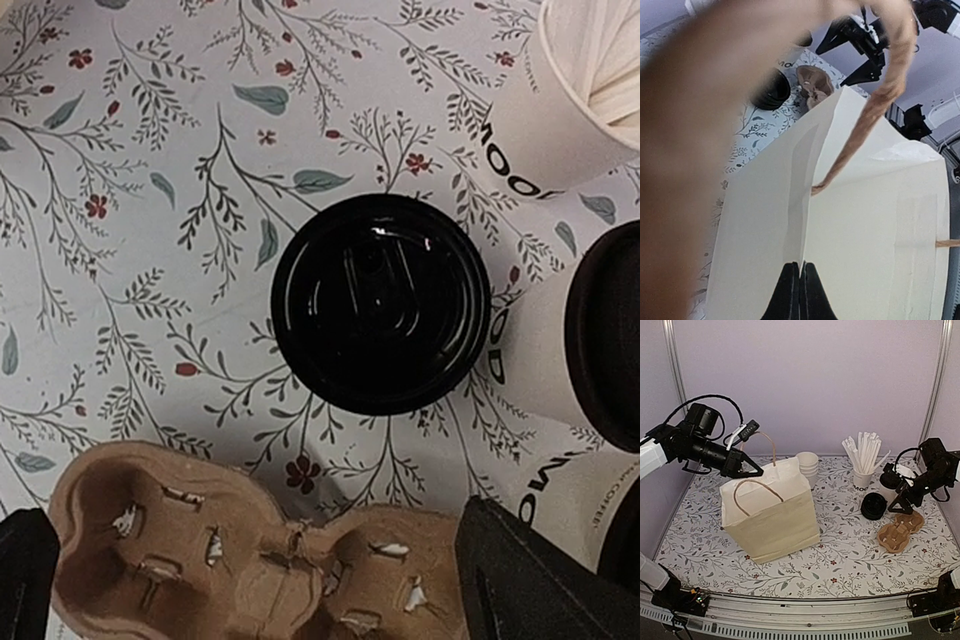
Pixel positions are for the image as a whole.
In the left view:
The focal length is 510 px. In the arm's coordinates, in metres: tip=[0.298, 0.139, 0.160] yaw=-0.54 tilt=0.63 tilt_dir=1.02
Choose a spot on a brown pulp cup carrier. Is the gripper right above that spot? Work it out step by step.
Brown pulp cup carrier: pixel (155, 536)
Where the gripper would land: (249, 444)
Offset right in the image ≈ -0.049 m
Offset up in the image ≈ -0.049 m
Image right, in the arm's axes = (cos(yaw), sin(yaw)) = (cos(-0.54), sin(-0.54)) = (0.858, -0.514)
Image up, in the arm's axes = (-sin(yaw), cos(yaw)) = (0.514, 0.858)
Move = offset right × image right + offset up × image up = -0.049 × (0.858, -0.514) + (-0.049) × (0.514, 0.858) = (-0.067, -0.017) m
New position = tip + move = (0.298, 0.139) + (-0.067, -0.017) = (0.231, 0.122) m
Length of the move = √((-0.067)² + (-0.017)²) = 0.069 m
Lined up (within 0.02 m)? 0.069 ≥ 0.02, so no
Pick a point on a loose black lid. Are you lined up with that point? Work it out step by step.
Loose black lid: pixel (381, 297)
Where the gripper would land: (249, 444)
Offset right in the image ≈ 0.058 m
Offset up in the image ≈ 0.065 m
Image right, in the arm's axes = (cos(yaw), sin(yaw)) = (cos(-0.54), sin(-0.54)) = (0.858, -0.514)
Image up, in the arm's axes = (-sin(yaw), cos(yaw)) = (0.514, 0.858)
Move = offset right × image right + offset up × image up = 0.058 × (0.858, -0.514) + 0.065 × (0.514, 0.858) = (0.083, 0.026) m
New position = tip + move = (0.298, 0.139) + (0.083, 0.026) = (0.381, 0.165) m
Length of the move = √(0.083² + 0.026²) = 0.087 m
Lined up (within 0.02 m)? 0.087 ≥ 0.02, so no
